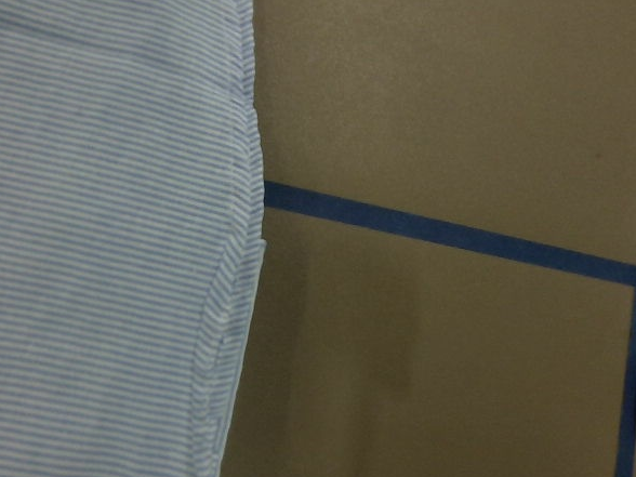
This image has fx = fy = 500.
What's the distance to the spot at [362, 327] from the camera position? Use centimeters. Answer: roughly 19.4 centimeters
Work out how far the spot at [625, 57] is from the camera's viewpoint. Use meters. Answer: roughly 0.237 meters
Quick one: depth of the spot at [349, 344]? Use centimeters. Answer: roughly 19.2 centimeters
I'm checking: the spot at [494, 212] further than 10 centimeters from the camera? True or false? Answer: true
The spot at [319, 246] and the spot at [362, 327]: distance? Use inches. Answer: roughly 1.4 inches
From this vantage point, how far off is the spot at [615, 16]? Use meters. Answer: roughly 0.237 meters
